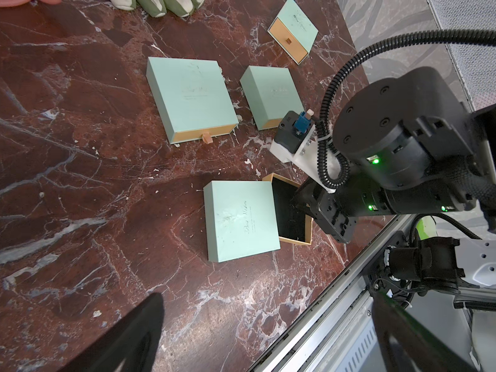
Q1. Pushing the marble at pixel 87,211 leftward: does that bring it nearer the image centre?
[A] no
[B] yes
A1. A

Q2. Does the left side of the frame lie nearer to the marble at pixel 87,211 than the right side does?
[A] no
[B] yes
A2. B

